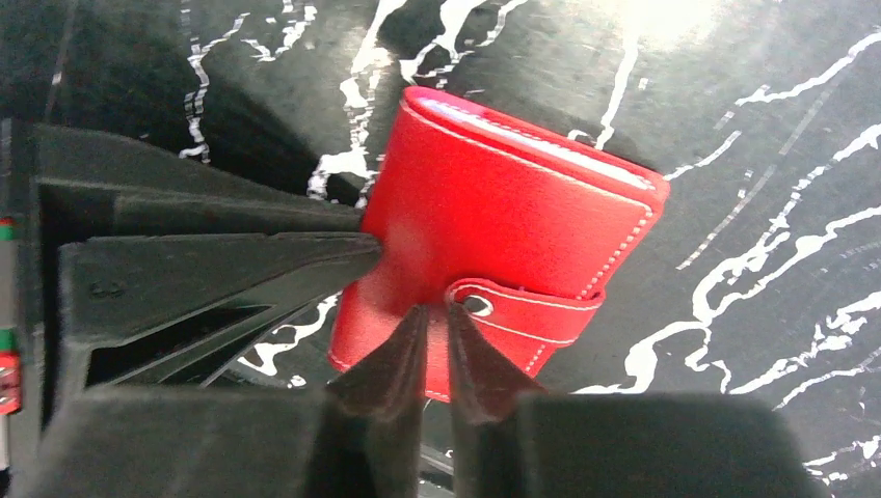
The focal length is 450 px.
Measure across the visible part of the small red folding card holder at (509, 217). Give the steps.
Actual span ≈ 8.0 cm
Edges: (363, 221), (602, 300)
Apparent span = √((602 - 363)² + (300 - 221)²) = 252 px
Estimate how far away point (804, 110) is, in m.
0.119
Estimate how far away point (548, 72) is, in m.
0.117
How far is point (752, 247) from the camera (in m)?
0.146
